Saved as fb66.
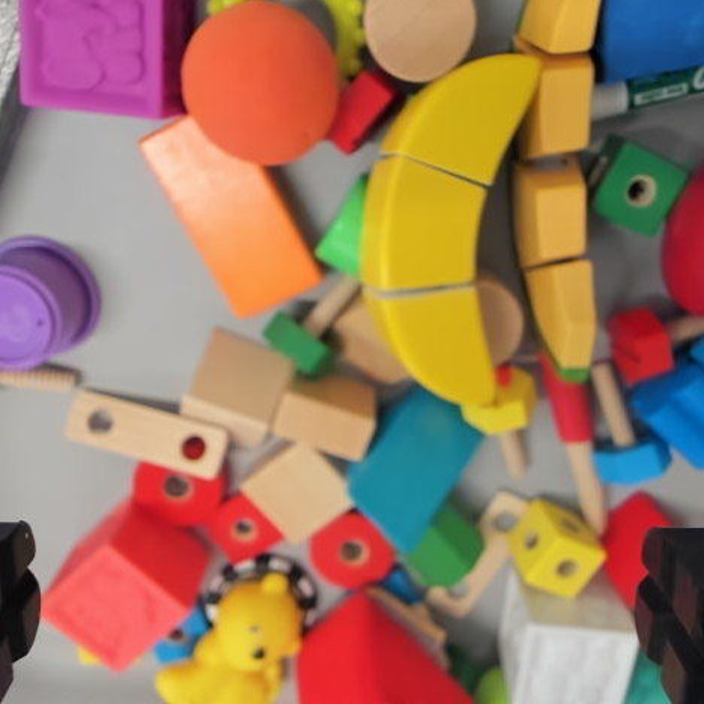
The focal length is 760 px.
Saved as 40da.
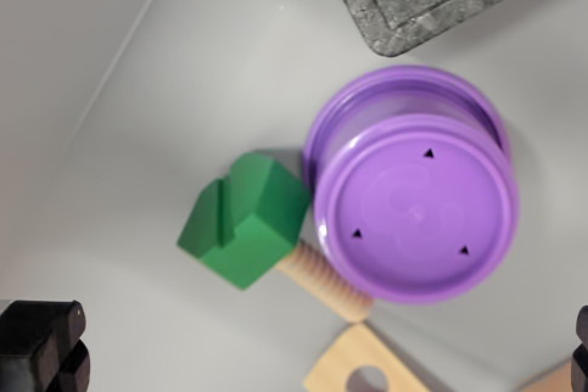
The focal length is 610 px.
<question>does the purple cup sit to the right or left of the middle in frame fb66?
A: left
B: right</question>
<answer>A</answer>
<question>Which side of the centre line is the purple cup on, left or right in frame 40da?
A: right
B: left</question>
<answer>A</answer>
